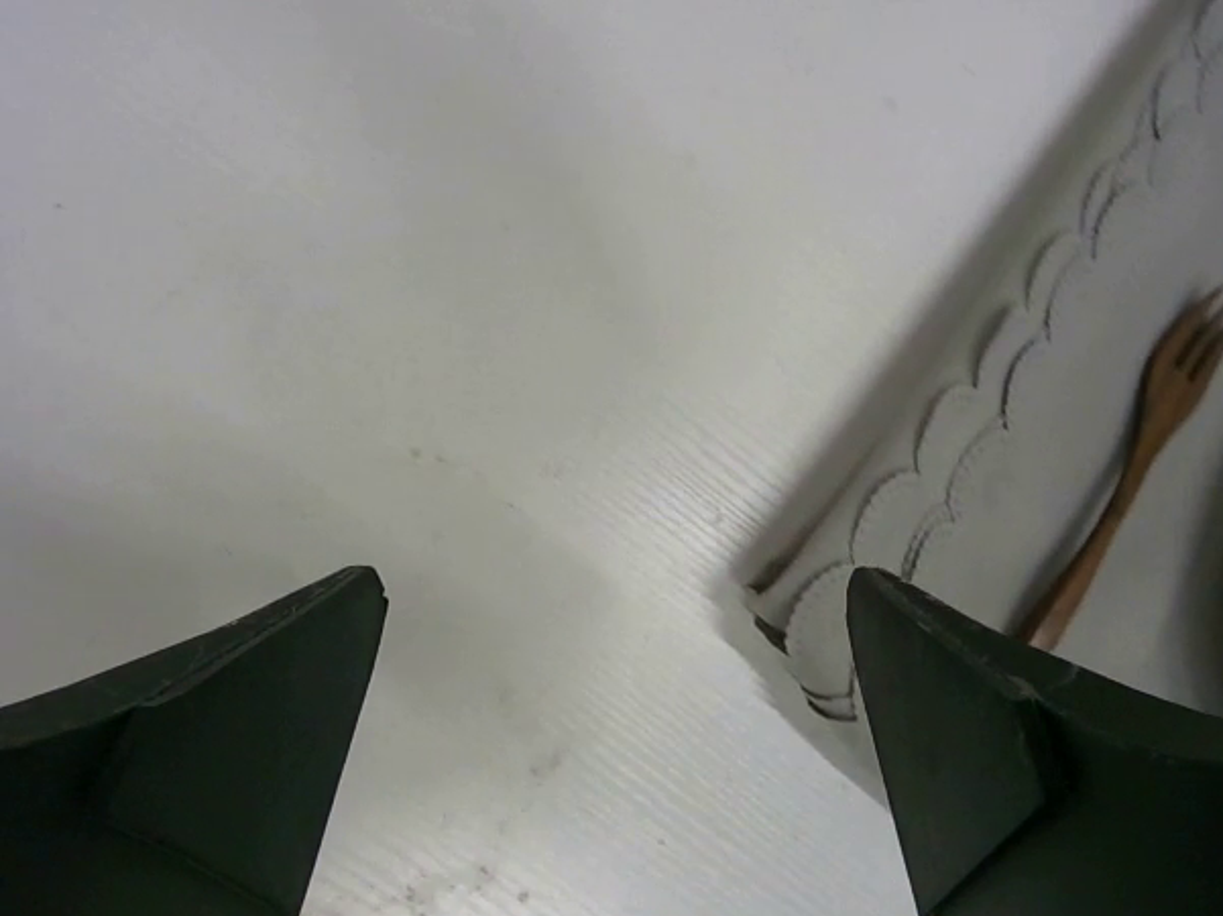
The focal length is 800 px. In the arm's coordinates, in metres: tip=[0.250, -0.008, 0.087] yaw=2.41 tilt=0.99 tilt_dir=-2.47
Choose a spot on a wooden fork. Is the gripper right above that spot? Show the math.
Wooden fork: pixel (1191, 349)
Spot straight below the gripper: (566, 577)
Error right in the picture ≈ 0.216 m
Error up in the picture ≈ 0.077 m
Picture right, in the arm's axes = (cos(yaw), sin(yaw)) = (cos(2.41), sin(2.41)) = (-0.744, 0.668)
Picture up, in the arm's axes = (-sin(yaw), cos(yaw)) = (-0.668, -0.744)
Move = error right · picture right + error up · picture up = 0.216 · (-0.744, 0.668) + 0.077 · (-0.668, -0.744) = (-0.212, 0.087) m
Goal = tip + move = (0.250, -0.008) + (-0.212, 0.087) = (0.038, 0.079) m
Distance to move = √((-0.212)² + 0.087²) = 0.229 m
Lined up (within 0.02 m)? 0.229 ≥ 0.02, so no
